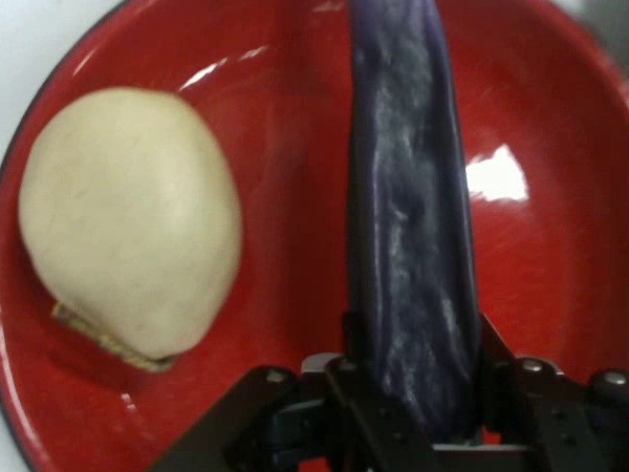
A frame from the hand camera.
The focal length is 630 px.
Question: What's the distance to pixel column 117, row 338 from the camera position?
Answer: 0.20 m.

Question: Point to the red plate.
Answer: column 277, row 97

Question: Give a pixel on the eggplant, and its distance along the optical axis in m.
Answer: column 413, row 222, 0.16 m

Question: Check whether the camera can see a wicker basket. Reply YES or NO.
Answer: NO.

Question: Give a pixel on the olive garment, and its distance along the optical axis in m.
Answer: Olive garment not found.

